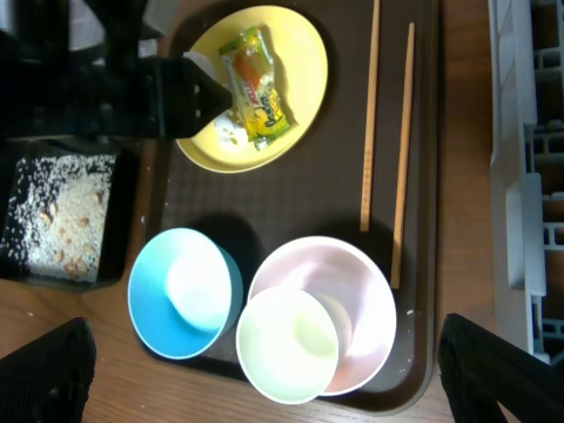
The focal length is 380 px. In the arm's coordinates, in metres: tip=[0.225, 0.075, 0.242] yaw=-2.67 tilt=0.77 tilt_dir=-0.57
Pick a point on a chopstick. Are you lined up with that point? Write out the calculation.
Chopstick: at (411, 29)
Where the gripper would land if lowered vertically: (385, 314)
Error right in the image ~ 0.033 m
Error up in the image ~ 0.248 m
Image right, in the arm's axes = (cos(yaw), sin(yaw)) = (cos(-2.67), sin(-2.67)) = (-0.891, -0.454)
Image up, in the arm's axes = (-sin(yaw), cos(yaw)) = (0.454, -0.891)
Move = error right * image right + error up * image up = 0.033 * (-0.891, -0.454) + 0.248 * (0.454, -0.891) = (0.083, -0.236) m
Target = tip + move = (0.225, 0.075) + (0.083, -0.236) = (0.308, -0.161) m
Length of the move = sqrt(0.083**2 + (-0.236)**2) = 0.250 m
Lined up (within 0.02 m)? 0.250 >= 0.02, so no
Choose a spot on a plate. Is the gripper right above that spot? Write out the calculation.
Plate: at (289, 31)
Where the gripper would land if lowered vertically: (385, 314)
Error right in the image ~ -0.081 m
Error up in the image ~ 0.277 m
Image right, in the arm's axes = (cos(yaw), sin(yaw)) = (cos(-2.67), sin(-2.67)) = (-0.891, -0.454)
Image up, in the arm's axes = (-sin(yaw), cos(yaw)) = (0.454, -0.891)
Move = error right * image right + error up * image up = -0.081 * (-0.891, -0.454) + 0.277 * (0.454, -0.891) = (0.198, -0.210) m
Target = tip + move = (0.225, 0.075) + (0.198, -0.210) = (0.423, -0.135) m
Length of the move = sqrt(0.198**2 + (-0.210)**2) = 0.289 m
Lined up (within 0.02 m)? 0.289 >= 0.02, so no
